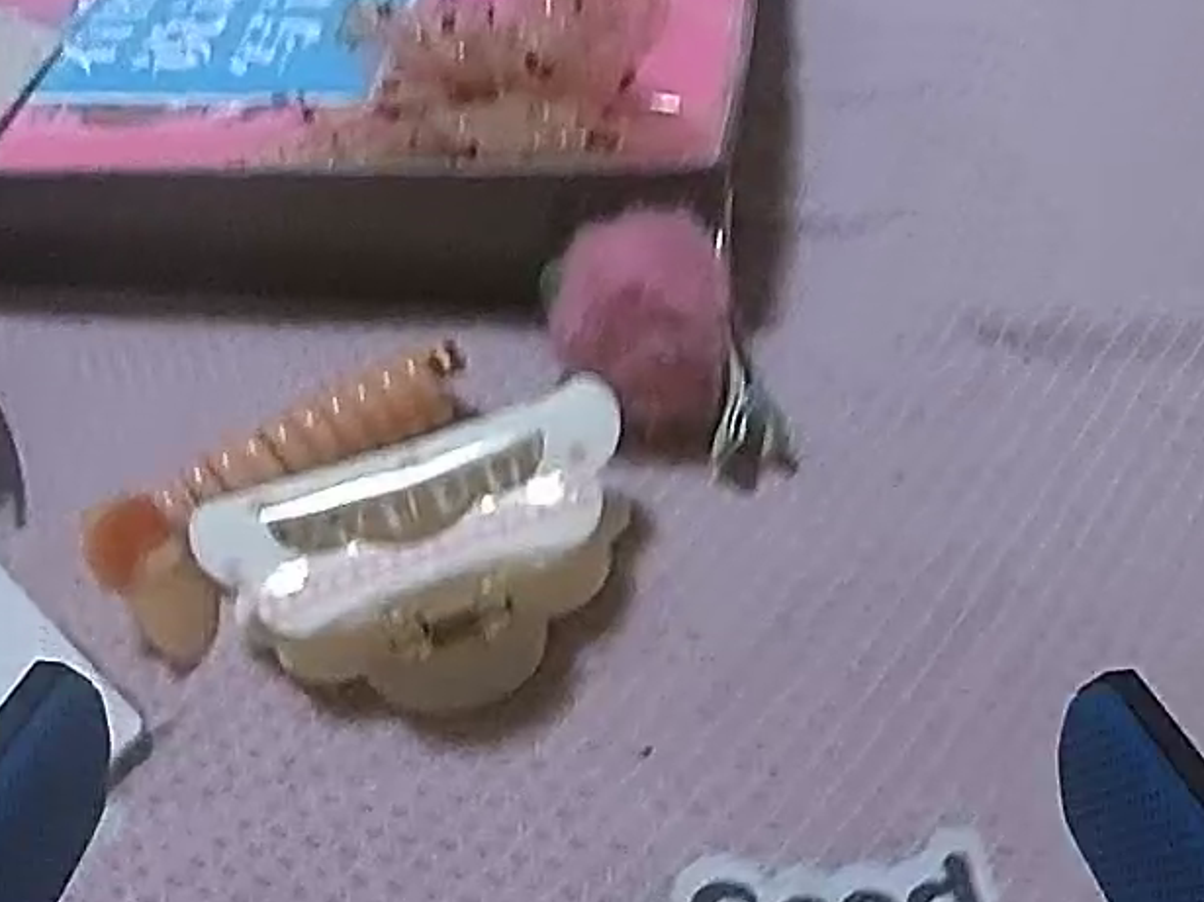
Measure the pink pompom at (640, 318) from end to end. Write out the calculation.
Actual size ≈ 4.2 cm
Edges: (640, 210), (640, 437)
Size in the image = 437 - 210 = 227 px
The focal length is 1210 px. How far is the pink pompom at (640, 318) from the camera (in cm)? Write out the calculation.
Distance = focal length * actual size / size in the image = 1210 * 4.2 / 227 = 22.4 cm
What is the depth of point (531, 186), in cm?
23.2
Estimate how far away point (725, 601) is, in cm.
20.2
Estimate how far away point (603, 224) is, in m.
0.233
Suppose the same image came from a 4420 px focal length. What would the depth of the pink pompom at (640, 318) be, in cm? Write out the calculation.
Distance = focal length * actual size / size in the image = 4420 * 4.2 / 227 = 81.8 cm
